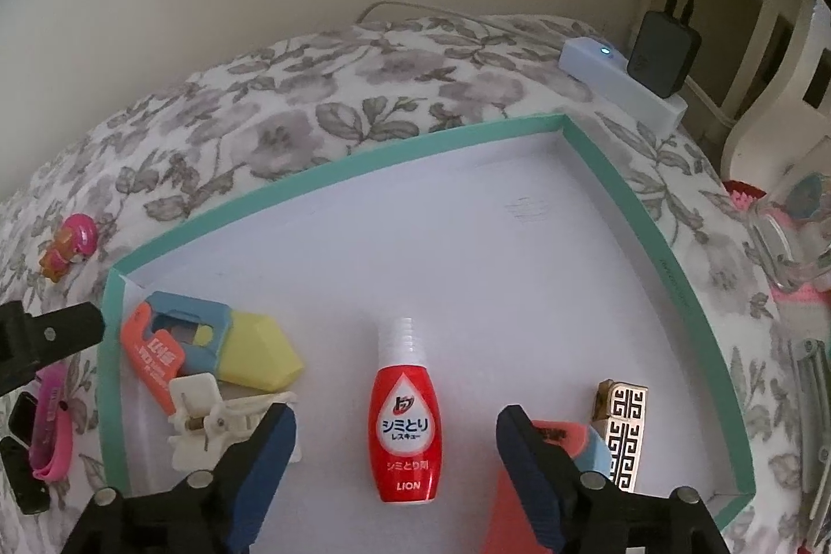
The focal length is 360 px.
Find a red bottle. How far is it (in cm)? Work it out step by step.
Position in the image: (403, 424)
Opposite edges: (369, 411), (438, 411)
Size in the image = 438 - 369 = 69 px
Physical size ~ 2.6 cm
Depth = focal length * physical size / size in the image = 360 * 2.6 / 69 = 13.6 cm
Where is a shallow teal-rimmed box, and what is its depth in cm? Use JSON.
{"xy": [220, 215], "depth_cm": 17.3}
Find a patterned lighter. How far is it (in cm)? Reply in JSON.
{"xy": [619, 413], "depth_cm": 11.9}
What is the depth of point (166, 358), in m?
0.15
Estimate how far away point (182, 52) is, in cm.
30.5
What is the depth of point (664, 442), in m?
0.12
